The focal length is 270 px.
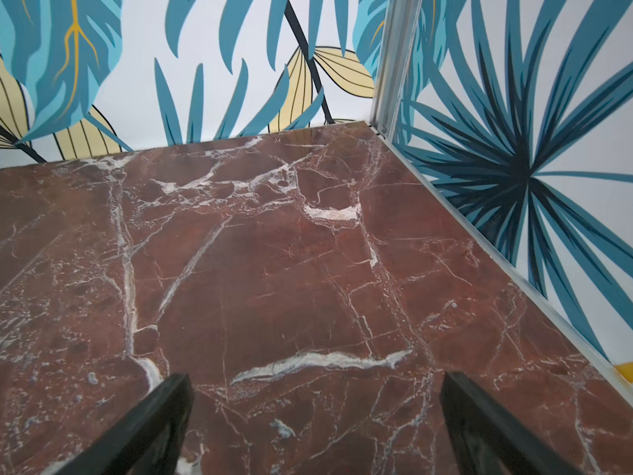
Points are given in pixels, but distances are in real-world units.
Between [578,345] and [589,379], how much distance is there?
0.034 metres

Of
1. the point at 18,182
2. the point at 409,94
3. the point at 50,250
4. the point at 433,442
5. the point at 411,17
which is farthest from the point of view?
the point at 409,94

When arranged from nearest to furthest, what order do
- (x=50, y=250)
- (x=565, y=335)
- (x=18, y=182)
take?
(x=565, y=335)
(x=50, y=250)
(x=18, y=182)

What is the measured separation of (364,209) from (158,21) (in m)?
0.332

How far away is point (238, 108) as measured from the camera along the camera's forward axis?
0.416 metres

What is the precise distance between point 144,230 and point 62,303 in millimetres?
86

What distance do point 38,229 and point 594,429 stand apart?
48.8cm

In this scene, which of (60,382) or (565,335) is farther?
(565,335)

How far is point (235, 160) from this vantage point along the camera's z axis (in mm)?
364

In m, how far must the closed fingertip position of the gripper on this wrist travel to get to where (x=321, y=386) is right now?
0.100

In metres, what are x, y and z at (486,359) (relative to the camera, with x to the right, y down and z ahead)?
(0.126, 0.084, 0.201)

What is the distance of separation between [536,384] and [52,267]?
405mm

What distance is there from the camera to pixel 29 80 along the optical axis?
12.52 inches

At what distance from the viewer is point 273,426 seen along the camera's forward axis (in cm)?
16.9

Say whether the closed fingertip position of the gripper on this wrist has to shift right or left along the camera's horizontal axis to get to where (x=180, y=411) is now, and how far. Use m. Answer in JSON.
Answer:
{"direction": "left", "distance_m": 0.046}

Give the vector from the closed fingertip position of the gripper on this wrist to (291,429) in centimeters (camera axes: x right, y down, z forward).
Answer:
(-1.6, 6.3, 7.2)

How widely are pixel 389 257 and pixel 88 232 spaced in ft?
0.997

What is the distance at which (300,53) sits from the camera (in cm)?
39.5

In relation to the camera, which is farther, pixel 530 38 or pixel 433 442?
pixel 530 38

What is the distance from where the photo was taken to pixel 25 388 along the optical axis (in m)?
0.177

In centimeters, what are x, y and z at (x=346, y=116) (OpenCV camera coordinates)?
(5.5, -20.6, 48.5)

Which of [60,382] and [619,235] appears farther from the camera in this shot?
[619,235]

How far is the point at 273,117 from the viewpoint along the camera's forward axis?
1.454 ft

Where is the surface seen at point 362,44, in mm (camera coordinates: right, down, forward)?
(71, -283, 415)

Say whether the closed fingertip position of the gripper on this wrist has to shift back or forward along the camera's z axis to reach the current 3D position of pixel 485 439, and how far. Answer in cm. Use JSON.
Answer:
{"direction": "back", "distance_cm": 2.2}

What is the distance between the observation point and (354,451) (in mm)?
163

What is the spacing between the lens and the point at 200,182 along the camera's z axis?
32.9cm
